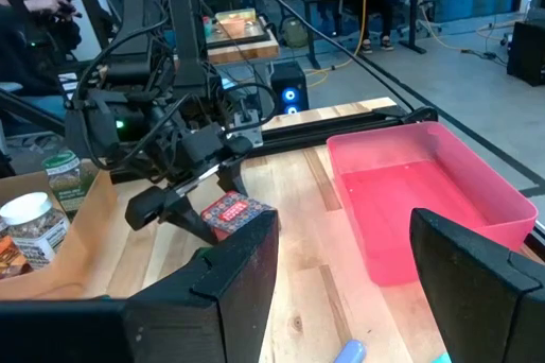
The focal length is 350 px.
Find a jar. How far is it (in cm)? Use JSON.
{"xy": [38, 223], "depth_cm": 38.6}
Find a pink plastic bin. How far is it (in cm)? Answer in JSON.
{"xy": [406, 167], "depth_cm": 60.3}
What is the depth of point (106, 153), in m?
0.35
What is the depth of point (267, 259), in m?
0.09
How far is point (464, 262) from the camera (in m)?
0.08
